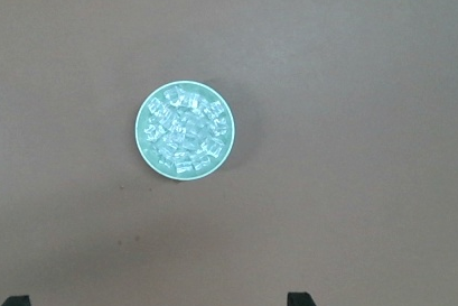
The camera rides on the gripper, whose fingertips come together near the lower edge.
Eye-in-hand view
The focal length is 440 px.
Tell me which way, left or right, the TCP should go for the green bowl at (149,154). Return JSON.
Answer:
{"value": "left"}
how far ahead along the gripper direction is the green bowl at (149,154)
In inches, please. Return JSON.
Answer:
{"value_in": 17.3}
